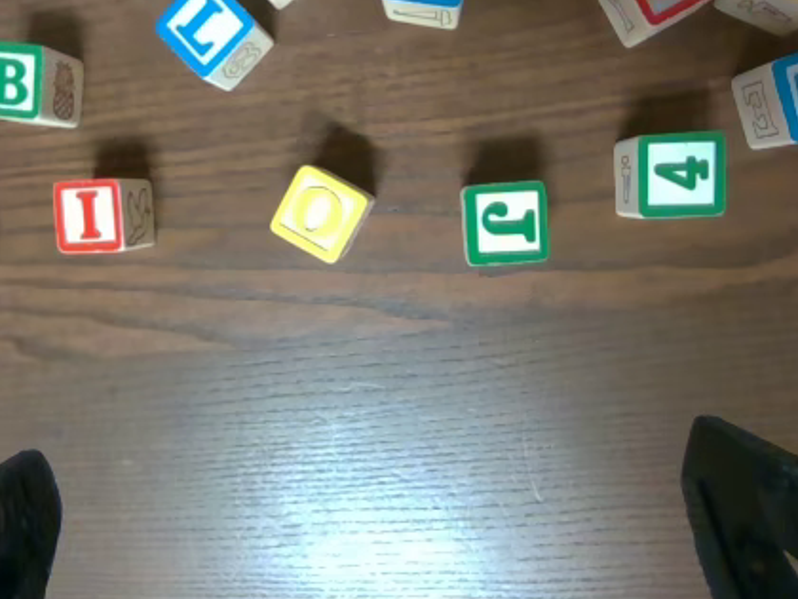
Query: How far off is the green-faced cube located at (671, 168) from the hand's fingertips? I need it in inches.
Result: Approx. 7.3 in.
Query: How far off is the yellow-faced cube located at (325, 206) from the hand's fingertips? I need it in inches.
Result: Approx. 6.1 in.
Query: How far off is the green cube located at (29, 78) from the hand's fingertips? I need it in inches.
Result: Approx. 9.1 in.
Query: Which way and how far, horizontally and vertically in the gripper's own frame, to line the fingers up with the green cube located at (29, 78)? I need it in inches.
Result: Left 5.2 in; up 1.4 in.
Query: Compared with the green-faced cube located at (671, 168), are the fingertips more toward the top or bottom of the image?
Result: Bottom.
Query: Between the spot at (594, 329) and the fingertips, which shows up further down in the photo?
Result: The fingertips.
